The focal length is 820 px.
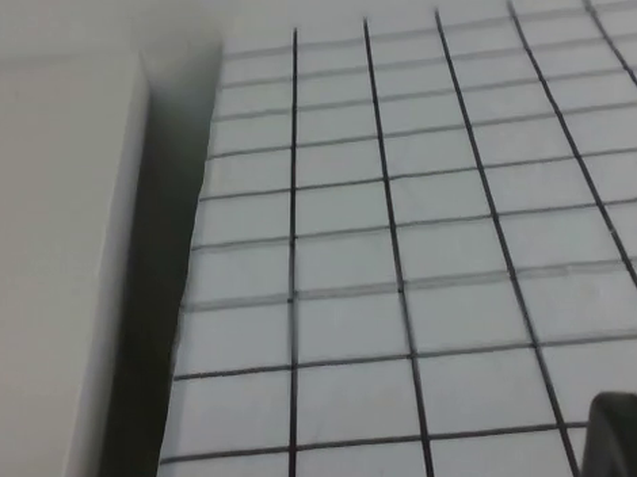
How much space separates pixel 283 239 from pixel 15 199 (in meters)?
0.164

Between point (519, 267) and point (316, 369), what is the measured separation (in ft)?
0.343

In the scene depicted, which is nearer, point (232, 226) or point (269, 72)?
point (232, 226)

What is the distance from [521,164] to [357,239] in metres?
0.101

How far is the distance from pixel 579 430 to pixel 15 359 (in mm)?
236

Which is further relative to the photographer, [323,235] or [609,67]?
[609,67]

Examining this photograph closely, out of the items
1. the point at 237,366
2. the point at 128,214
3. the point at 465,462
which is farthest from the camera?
the point at 128,214

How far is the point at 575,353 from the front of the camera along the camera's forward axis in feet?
1.060

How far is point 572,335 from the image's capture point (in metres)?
0.331

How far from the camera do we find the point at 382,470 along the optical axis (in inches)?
11.51

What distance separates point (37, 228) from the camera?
0.437 m

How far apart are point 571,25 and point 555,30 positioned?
0.013 meters

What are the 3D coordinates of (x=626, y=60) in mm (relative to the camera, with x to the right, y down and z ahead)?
(185, -107, 494)

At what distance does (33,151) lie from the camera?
0.502 m

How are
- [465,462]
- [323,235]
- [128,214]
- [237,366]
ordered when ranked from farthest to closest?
[128,214] > [323,235] > [237,366] > [465,462]

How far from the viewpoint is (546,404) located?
12.04 inches

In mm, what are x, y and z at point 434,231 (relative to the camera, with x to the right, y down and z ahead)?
(56, -4, 394)

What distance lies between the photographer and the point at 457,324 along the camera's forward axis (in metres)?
0.343

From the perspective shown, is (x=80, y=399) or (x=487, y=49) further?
(x=487, y=49)

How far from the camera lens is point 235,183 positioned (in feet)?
1.467

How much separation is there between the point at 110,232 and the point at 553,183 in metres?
0.231

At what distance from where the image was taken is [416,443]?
0.300 meters

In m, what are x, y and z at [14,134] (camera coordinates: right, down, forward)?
(-0.191, -0.065, 0.519)
